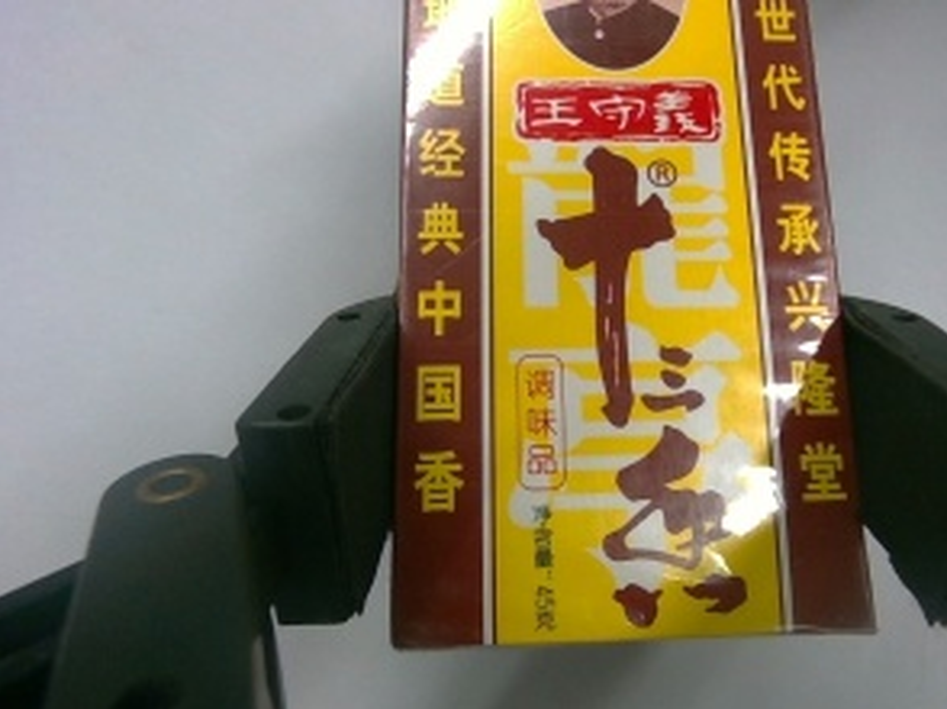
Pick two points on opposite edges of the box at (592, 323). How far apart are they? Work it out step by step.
True span ~ 5.0 cm
Opposite edges: (401, 323), (835, 323)
Span in the image = 835 - 401 = 434 px
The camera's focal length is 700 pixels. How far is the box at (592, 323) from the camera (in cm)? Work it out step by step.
Depth = focal length * true span / span in the image = 700 * 5.0 / 434 = 8.1 cm
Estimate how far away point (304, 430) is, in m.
0.06
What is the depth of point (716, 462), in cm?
7.7
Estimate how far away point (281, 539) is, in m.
0.07
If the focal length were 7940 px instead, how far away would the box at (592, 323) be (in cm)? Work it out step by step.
Depth = focal length * true span / span in the image = 7940 * 5.0 / 434 = 91.5 cm
